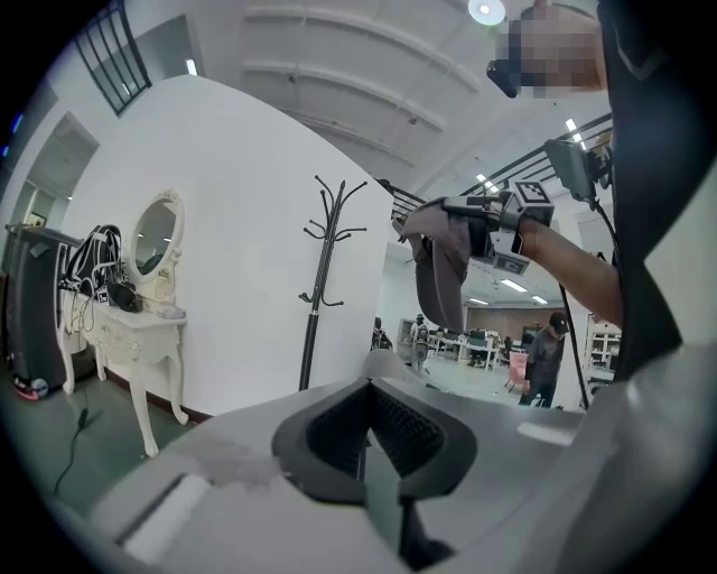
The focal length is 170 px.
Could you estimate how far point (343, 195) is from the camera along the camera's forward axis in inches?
47.43

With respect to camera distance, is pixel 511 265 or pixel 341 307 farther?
pixel 341 307

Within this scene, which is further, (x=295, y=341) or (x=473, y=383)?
(x=473, y=383)

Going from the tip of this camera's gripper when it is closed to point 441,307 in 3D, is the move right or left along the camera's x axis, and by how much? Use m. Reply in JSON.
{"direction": "right", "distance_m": 0.113}

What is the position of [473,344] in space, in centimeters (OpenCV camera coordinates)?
(360.2, 176.9, 470.8)

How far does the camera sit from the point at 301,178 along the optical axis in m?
1.114

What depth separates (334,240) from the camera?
85.9 centimetres

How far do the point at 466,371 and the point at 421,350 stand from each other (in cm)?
179.4

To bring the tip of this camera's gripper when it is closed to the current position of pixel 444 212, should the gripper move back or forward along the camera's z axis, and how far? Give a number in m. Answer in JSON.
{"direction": "forward", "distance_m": 0.176}

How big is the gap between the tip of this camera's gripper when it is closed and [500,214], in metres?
0.306

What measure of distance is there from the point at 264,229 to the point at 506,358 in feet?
22.669

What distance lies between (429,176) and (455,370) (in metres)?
5.618

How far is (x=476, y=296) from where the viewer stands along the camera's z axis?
575.0cm

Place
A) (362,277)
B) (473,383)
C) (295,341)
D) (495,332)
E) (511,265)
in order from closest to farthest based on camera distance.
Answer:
1. (511,265)
2. (295,341)
3. (362,277)
4. (473,383)
5. (495,332)

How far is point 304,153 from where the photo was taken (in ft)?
3.705

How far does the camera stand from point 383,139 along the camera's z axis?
405.7 cm

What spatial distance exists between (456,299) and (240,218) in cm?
131.1

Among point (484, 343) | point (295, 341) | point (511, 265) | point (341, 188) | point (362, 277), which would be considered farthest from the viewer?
point (484, 343)

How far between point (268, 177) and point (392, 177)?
5916 millimetres

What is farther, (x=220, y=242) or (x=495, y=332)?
(x=495, y=332)

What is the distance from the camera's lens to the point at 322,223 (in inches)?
45.00

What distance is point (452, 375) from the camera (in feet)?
12.111

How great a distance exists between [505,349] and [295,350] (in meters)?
6.476

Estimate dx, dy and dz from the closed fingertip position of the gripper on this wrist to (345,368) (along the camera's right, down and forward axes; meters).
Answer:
(-0.118, 0.497, 1.005)

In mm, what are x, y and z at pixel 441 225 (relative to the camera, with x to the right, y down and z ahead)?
(139, -111, 265)

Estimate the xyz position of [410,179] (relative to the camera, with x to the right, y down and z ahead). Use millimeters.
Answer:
(1703, -3811, 5109)

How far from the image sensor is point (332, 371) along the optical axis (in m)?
1.084
